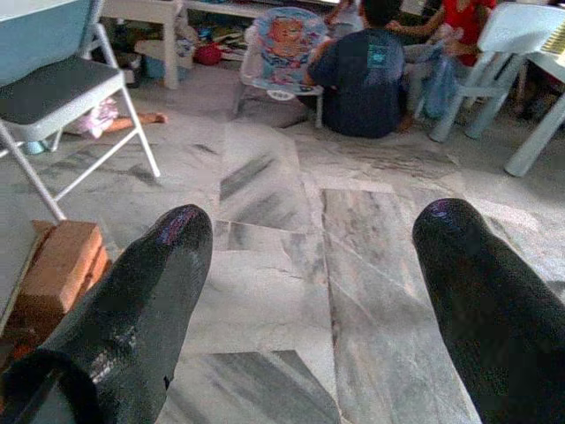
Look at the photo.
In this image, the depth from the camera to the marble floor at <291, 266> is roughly 1070 millimetres.
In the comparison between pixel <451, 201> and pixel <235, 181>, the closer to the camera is pixel <451, 201>.
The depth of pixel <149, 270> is 67 millimetres.
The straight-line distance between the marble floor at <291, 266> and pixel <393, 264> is 328 millimetres.
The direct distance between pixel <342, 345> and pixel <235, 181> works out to 699 millimetres.
